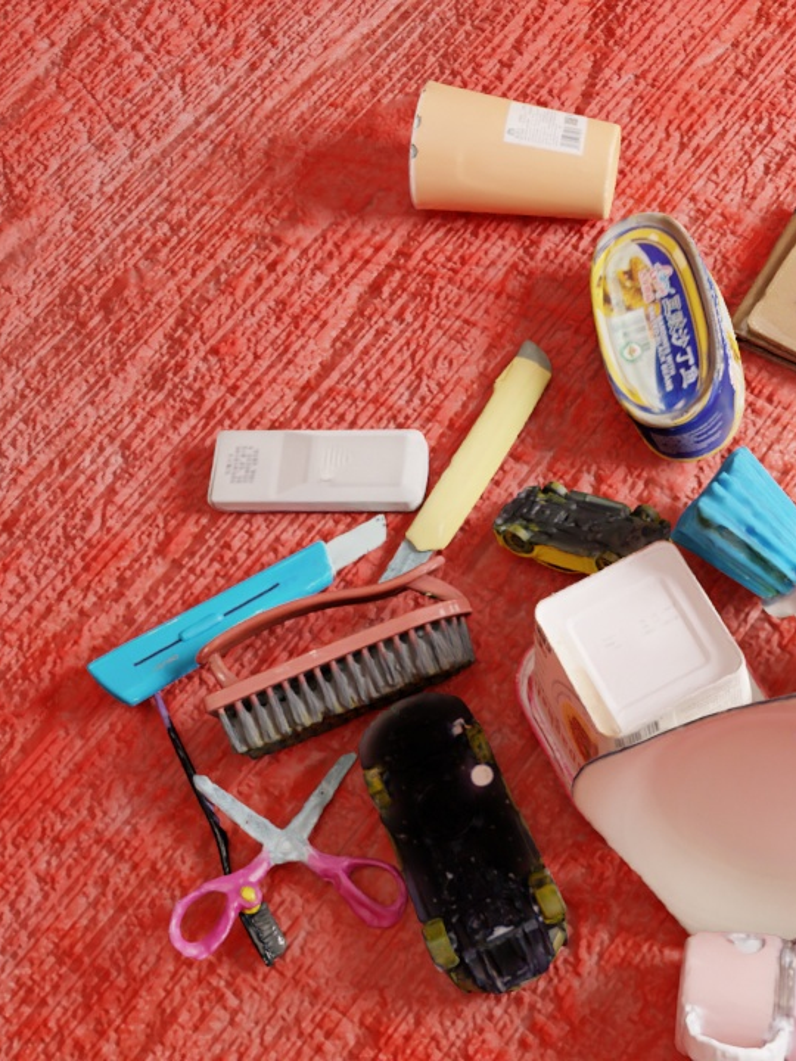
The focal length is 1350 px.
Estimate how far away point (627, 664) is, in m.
0.614
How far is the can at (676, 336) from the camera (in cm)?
78.6
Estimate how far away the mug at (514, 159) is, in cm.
84.5
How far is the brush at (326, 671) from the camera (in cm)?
72.2
